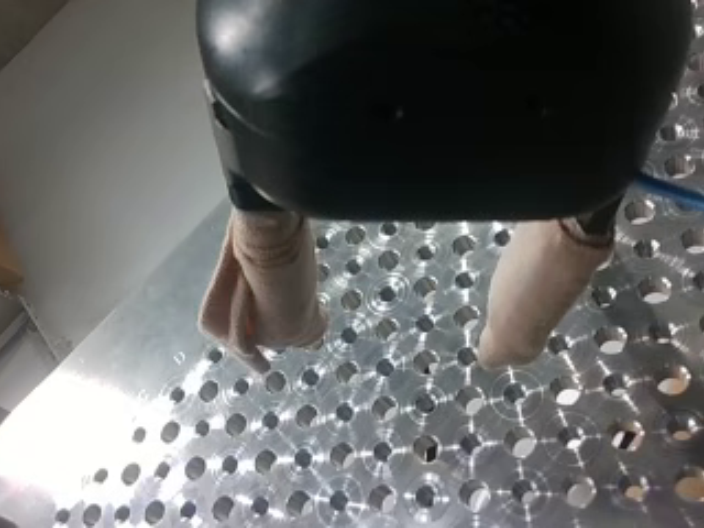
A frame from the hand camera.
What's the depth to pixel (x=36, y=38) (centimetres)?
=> Approximately 210.7 centimetres
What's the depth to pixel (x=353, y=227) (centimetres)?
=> Approximately 25.8 centimetres
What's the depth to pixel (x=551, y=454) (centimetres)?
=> Approximately 18.5 centimetres
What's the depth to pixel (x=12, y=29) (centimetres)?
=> Approximately 210.7 centimetres
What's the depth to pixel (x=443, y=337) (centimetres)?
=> Approximately 21.8 centimetres
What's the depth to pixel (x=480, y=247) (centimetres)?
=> Approximately 22.9 centimetres
